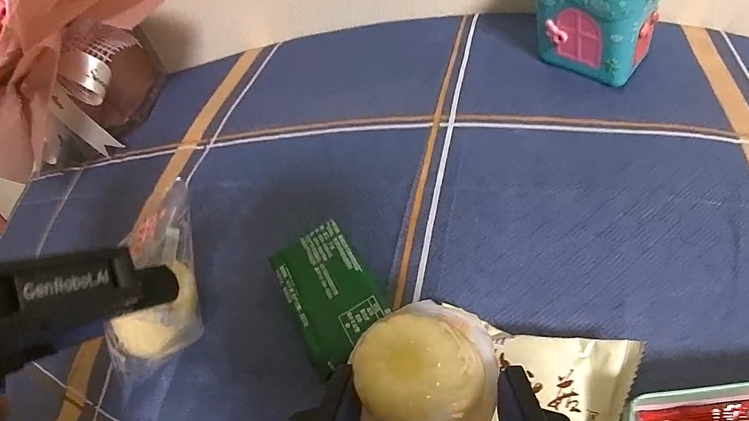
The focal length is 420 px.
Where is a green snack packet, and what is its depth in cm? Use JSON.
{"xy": [334, 303], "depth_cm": 18.2}
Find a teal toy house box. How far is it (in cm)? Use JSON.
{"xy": [593, 8], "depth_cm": 20.7}
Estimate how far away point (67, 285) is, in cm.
8.4
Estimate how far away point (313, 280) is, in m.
0.19
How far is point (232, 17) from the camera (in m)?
0.35
